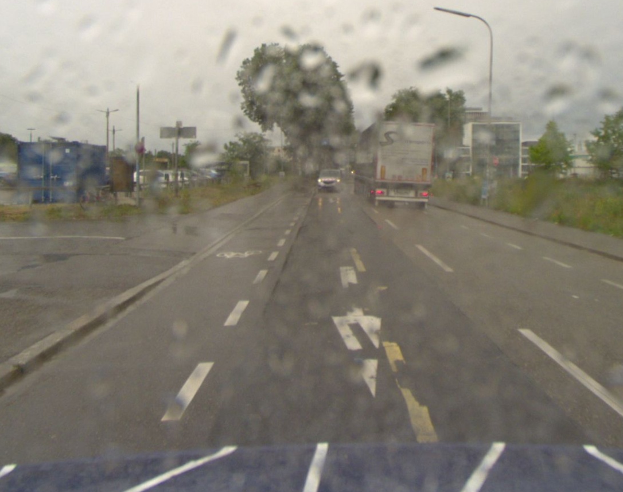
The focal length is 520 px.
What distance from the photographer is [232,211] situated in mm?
21315

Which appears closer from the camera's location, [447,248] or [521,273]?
[521,273]

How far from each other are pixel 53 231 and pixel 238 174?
30298 mm

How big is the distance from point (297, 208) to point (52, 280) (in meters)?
16.2

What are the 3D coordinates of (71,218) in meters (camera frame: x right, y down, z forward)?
(-7.52, -0.93, 16.57)

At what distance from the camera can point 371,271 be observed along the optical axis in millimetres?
8699

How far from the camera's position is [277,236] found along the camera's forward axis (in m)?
14.0

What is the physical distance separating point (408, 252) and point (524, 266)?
2270 mm

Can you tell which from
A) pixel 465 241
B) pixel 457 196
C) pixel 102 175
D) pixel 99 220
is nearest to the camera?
pixel 465 241

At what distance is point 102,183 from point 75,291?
14.4 m

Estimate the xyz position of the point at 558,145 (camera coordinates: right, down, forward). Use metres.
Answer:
(18.95, -7.77, 38.94)

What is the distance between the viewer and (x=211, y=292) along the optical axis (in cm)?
764

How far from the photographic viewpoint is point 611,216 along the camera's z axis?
1688 cm

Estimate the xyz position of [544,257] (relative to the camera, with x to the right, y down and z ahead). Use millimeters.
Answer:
(4684, 205, 10482)

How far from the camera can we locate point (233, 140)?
206 feet

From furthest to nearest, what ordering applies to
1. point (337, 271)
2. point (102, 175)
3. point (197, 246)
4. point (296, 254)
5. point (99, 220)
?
point (102, 175), point (99, 220), point (197, 246), point (296, 254), point (337, 271)

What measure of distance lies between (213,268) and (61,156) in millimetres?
11894

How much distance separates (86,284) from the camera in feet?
26.2

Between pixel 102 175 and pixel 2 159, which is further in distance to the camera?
pixel 2 159

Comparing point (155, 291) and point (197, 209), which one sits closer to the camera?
point (155, 291)

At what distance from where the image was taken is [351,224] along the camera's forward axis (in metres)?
16.1

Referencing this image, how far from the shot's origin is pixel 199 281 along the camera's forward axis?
8.72m

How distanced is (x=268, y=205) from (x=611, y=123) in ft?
67.2
